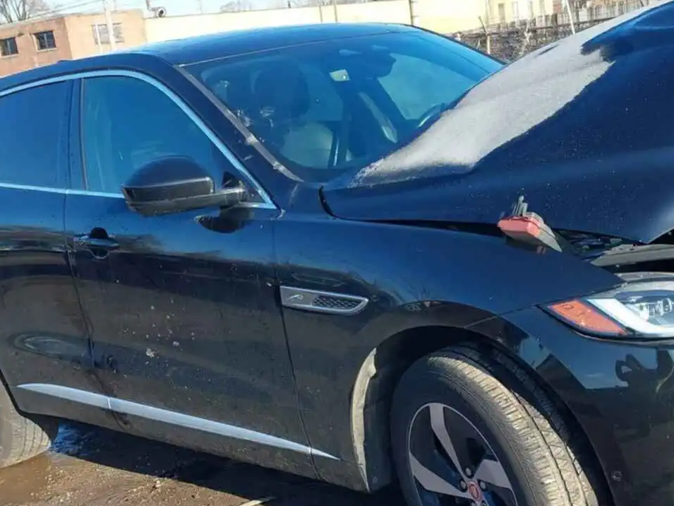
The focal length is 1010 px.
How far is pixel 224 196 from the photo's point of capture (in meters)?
3.48

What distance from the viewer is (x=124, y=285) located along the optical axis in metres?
4.00

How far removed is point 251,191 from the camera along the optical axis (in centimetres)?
352

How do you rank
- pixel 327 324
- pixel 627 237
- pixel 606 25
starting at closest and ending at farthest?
pixel 627 237 → pixel 327 324 → pixel 606 25

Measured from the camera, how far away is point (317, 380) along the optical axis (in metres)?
3.32

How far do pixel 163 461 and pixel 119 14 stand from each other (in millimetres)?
60221

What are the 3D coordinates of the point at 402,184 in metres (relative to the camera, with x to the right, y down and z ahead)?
(0.21, -0.21, 3.20)

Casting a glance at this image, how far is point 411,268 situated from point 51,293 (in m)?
2.03

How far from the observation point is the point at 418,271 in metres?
2.96

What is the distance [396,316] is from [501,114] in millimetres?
810

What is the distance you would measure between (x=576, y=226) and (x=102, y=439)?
3554 millimetres

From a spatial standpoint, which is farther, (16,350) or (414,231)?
(16,350)

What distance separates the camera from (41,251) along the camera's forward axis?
4.40m

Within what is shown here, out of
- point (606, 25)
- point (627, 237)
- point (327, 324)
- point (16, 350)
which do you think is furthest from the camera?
point (16, 350)

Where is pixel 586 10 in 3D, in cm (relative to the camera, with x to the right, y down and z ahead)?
(815, -784, 3307)

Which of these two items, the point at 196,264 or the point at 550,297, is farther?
the point at 196,264

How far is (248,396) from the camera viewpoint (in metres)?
3.62

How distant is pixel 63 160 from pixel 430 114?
158 centimetres

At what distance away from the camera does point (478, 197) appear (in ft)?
9.74

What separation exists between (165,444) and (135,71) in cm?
183

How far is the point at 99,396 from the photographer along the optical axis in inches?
172

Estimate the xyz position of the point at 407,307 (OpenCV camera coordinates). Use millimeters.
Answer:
(210, 160, 2974)

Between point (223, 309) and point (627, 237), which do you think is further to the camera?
point (223, 309)
